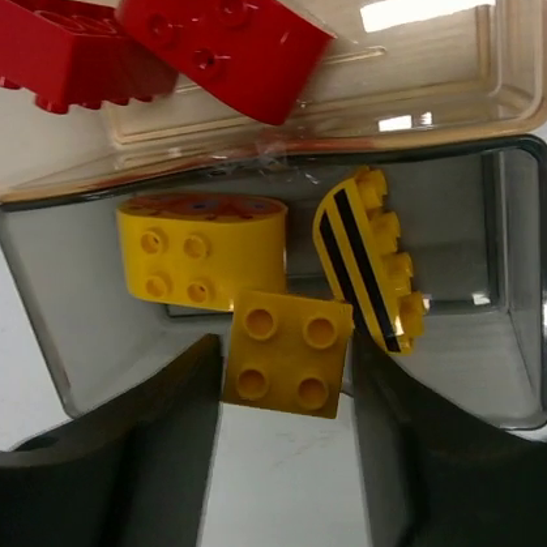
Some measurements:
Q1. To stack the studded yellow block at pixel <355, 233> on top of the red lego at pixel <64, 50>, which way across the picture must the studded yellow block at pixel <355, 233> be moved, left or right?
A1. left

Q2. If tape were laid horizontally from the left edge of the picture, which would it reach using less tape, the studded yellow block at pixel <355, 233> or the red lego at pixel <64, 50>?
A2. the red lego

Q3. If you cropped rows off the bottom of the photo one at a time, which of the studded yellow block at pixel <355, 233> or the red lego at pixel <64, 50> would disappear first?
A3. the studded yellow block

